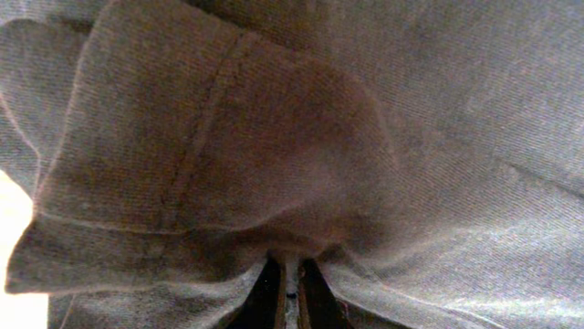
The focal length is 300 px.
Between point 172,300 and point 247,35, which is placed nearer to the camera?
point 247,35

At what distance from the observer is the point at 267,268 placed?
3.19 inches

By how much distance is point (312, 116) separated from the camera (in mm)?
75

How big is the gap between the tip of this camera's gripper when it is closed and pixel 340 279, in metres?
0.019

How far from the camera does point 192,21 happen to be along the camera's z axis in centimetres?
6.2

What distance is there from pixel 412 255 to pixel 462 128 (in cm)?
4.2

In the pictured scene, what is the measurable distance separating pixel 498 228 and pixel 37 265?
0.131m

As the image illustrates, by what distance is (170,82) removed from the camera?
67mm

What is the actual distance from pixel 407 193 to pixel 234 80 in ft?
0.179

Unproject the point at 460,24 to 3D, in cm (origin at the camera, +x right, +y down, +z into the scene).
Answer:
(3.7, -3.1, 6.5)

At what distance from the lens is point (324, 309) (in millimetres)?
61

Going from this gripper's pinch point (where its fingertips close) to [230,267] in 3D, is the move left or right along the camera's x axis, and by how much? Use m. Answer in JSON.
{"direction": "left", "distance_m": 0.019}

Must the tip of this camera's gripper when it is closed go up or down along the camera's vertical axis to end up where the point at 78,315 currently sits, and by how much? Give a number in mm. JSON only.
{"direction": "down", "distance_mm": 19}

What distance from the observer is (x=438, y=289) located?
101mm

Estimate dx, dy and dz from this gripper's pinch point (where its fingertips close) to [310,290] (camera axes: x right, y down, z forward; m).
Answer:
(0.005, -0.005, -0.027)

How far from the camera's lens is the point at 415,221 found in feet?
0.284

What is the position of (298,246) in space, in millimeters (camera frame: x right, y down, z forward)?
(2, 26, 94)

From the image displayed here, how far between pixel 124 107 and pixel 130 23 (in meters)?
0.018

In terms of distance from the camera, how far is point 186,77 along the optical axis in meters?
0.066

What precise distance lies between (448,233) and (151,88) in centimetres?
9.0

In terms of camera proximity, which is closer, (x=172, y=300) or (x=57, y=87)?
(x=57, y=87)

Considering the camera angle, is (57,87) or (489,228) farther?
(489,228)

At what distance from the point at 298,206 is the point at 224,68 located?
0.042m

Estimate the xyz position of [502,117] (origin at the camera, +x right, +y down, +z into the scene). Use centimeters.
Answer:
(5.4, -1.2, 7.5)

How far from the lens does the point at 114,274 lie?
0.086 metres
